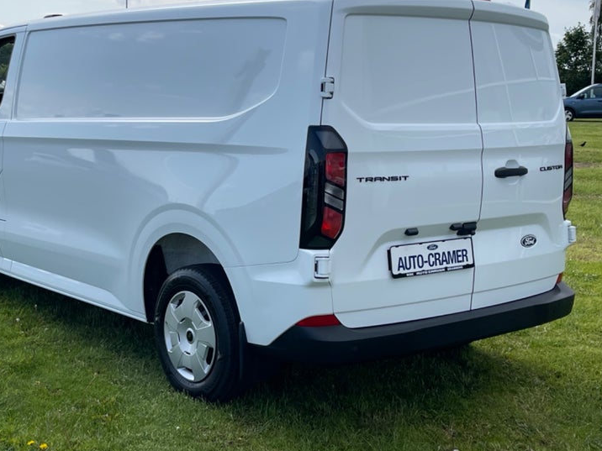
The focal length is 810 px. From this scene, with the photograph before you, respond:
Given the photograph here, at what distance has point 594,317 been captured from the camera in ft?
18.9

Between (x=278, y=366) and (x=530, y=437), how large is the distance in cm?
124

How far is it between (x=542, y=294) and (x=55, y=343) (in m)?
2.90

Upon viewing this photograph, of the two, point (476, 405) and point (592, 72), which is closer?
point (476, 405)

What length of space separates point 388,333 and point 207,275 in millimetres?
939

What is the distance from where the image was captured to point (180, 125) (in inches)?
160

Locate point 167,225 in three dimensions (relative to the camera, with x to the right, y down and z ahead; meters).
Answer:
(-0.68, 0.00, 4.16)

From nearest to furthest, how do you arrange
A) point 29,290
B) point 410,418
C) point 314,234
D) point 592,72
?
point 314,234 → point 410,418 → point 29,290 → point 592,72

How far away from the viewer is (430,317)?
385 centimetres

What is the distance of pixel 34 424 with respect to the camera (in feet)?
12.6

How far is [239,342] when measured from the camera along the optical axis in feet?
12.6

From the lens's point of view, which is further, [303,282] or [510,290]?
[510,290]

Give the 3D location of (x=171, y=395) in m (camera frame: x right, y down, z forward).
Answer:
(-0.67, 0.88, 4.20)

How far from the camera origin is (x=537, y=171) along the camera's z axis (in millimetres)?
4218

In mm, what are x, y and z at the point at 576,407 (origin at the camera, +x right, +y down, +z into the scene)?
(1415, 938, 4294)

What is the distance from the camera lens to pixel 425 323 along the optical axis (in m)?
3.80

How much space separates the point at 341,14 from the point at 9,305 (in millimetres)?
3559

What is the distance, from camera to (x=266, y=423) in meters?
3.94

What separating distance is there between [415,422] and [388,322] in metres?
0.65

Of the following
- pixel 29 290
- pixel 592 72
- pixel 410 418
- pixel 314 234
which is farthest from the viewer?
pixel 592 72

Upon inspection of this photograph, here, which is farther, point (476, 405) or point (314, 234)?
point (476, 405)

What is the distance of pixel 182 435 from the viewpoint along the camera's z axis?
3.80 meters

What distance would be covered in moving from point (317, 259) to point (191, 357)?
1.07m
